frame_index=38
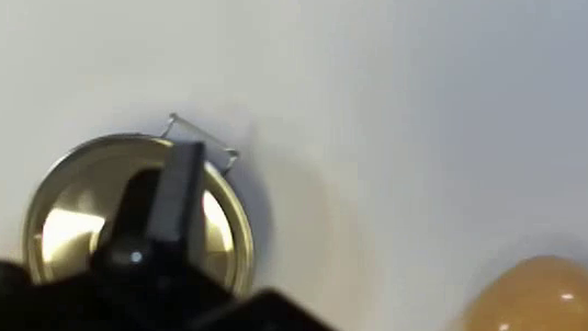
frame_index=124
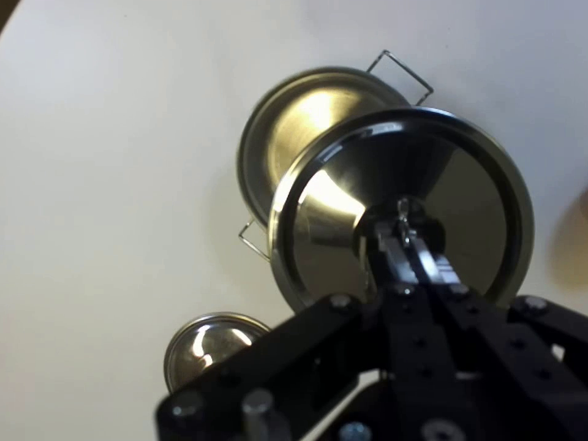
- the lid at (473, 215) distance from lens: 17.7 centimeters.
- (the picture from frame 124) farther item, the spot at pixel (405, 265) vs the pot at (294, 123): The pot at (294, 123).
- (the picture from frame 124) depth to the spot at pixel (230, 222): 28.8 centimeters.
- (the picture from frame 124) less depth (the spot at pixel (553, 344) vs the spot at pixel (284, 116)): The spot at pixel (553, 344).
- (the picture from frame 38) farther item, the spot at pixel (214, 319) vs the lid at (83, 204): The lid at (83, 204).
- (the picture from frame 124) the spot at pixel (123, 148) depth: 28.8 centimeters.
